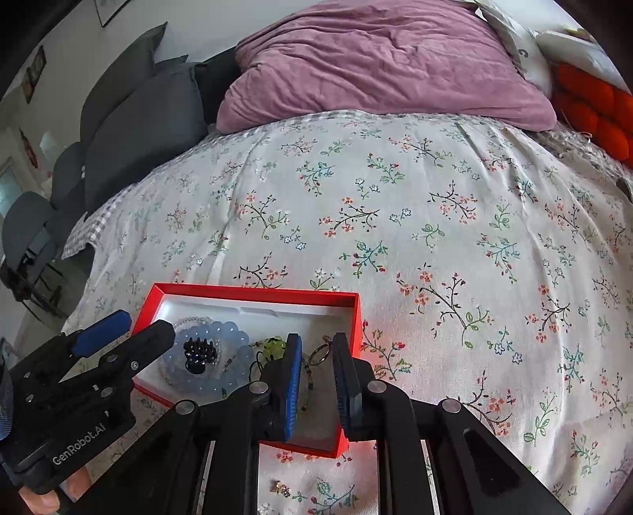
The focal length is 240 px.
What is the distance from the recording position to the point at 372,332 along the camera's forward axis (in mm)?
178

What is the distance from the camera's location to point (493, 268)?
17.2 cm

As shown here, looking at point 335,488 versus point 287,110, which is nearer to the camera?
point 335,488

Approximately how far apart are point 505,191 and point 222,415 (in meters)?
0.310

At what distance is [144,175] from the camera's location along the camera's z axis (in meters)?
0.614

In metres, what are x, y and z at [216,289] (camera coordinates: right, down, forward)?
(-0.073, 0.008, 0.167)

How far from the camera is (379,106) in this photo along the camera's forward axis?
37.7 cm

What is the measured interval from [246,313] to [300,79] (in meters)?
0.488

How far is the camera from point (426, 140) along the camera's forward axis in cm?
25.6

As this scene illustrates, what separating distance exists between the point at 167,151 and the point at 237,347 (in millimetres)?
721

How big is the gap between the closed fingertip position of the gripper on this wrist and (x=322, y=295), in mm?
31

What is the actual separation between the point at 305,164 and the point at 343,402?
276mm

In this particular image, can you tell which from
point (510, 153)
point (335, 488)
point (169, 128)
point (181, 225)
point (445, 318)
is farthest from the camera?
point (169, 128)

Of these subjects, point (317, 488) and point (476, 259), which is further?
point (476, 259)

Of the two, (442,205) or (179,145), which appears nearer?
(442,205)

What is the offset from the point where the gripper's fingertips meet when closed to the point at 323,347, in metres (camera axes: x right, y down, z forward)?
(0.002, 0.004, 0.012)

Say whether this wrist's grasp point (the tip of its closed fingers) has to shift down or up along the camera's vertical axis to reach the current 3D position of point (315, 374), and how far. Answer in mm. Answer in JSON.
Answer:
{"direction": "down", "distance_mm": 19}

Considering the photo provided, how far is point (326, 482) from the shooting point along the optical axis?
0.118 meters

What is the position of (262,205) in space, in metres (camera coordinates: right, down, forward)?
(-0.064, -0.086, 0.271)

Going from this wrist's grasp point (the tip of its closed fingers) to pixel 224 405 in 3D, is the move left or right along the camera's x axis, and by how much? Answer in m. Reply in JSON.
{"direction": "left", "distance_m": 0.033}

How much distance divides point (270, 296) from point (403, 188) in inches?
7.20

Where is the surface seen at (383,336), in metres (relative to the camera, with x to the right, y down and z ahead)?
(0.049, 0.043, 0.173)

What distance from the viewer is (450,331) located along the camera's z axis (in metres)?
0.158

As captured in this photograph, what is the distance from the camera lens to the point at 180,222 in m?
0.320

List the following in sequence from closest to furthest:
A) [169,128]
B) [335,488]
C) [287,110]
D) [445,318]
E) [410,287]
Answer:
[335,488], [445,318], [410,287], [287,110], [169,128]

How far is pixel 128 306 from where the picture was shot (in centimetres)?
25.3

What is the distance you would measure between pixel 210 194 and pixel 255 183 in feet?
0.248
